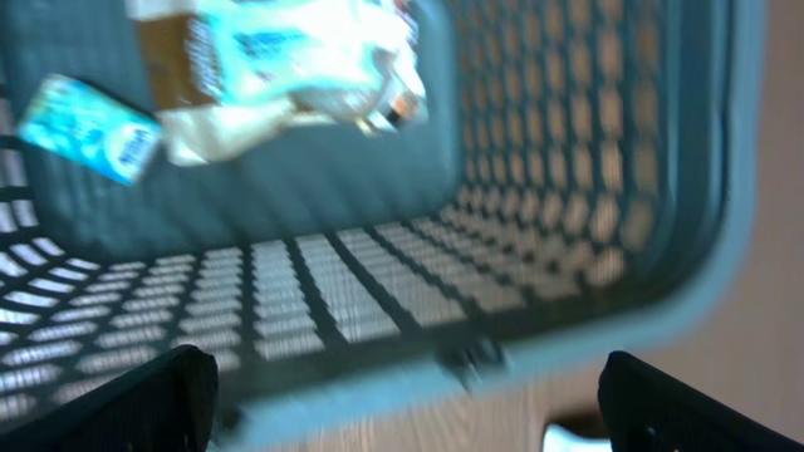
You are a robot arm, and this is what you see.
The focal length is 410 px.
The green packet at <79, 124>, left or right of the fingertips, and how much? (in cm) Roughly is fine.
Left: 23 cm
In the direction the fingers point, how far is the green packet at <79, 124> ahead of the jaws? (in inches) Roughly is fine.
9 in
